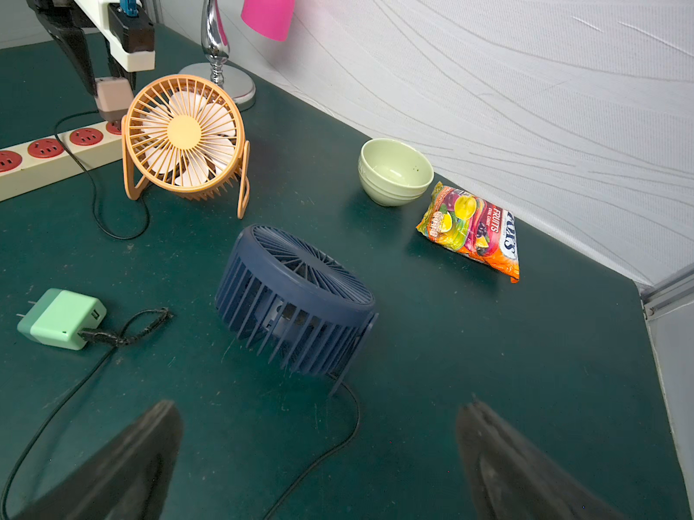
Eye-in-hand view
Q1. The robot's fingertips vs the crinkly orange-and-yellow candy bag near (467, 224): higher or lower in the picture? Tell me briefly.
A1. The robot's fingertips are lower in the picture.

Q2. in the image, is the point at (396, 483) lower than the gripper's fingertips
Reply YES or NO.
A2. YES.

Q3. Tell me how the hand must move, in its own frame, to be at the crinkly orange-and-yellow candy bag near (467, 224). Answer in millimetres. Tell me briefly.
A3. Shift 221 mm right, 67 mm down and 344 mm forward.

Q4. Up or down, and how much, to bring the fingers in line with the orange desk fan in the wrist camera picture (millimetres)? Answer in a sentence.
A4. On the wrist cam picture, the orange desk fan is away from where the fingers aim, vertically, by 47 mm up.

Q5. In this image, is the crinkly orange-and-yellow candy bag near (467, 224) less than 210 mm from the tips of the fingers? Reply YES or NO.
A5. NO

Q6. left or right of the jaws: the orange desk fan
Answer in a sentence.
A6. Aligning the TCP with the orange desk fan requires a shift to the left.

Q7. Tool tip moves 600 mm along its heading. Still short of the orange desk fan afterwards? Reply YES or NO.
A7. NO

